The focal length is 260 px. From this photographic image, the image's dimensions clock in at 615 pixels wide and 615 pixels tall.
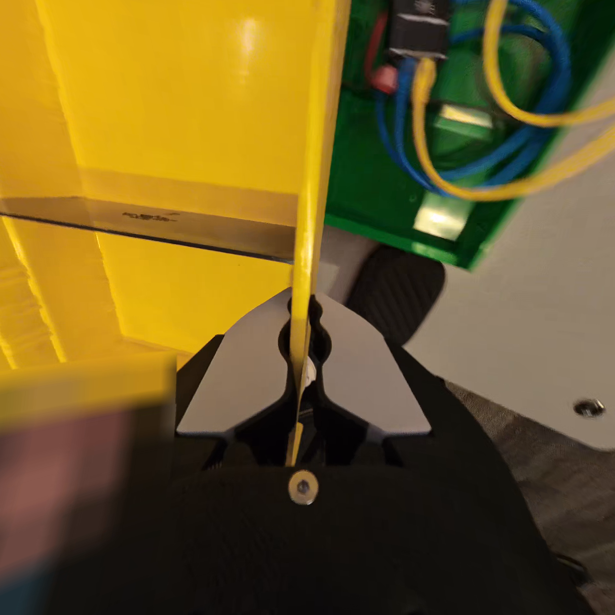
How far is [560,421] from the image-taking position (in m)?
0.419

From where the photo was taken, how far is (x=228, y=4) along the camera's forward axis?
0.132 m

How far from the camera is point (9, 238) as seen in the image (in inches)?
6.44

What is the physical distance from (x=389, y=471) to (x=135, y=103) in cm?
23.0

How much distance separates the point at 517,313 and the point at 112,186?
49.0 cm

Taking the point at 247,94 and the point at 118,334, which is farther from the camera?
the point at 118,334

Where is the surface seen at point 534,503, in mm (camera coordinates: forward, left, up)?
(1375, -1211, -1045)

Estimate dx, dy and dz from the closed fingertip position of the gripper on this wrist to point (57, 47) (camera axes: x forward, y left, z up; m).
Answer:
(0.011, 0.149, 0.150)

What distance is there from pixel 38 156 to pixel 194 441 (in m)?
0.222

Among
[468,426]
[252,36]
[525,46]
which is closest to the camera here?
[468,426]

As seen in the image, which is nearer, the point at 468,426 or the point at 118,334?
the point at 468,426

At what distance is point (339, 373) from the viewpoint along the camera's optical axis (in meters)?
0.081

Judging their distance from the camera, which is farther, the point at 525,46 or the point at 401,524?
the point at 525,46

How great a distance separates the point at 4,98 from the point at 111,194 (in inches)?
2.47

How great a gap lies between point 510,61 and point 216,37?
1.009 ft

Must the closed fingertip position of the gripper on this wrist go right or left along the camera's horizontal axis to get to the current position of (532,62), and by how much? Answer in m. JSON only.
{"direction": "right", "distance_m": 0.229}

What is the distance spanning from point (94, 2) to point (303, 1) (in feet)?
0.391

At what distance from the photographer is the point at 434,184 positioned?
9.34 inches

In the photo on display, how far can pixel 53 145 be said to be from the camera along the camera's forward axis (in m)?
0.171

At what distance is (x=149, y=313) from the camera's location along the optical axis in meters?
0.225

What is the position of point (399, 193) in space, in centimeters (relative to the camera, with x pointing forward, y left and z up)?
(35.9, -12.8, 15.9)

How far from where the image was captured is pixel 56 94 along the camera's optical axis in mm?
165

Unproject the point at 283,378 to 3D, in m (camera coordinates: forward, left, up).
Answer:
(0.079, 0.007, -0.022)

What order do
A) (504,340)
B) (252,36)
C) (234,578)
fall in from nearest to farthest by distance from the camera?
(234,578) < (252,36) < (504,340)

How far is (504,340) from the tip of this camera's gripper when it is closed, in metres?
0.397

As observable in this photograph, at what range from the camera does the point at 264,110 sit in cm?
14.8

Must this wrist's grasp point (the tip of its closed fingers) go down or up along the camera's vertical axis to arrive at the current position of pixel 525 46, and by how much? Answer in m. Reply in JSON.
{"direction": "up", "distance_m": 0.254}
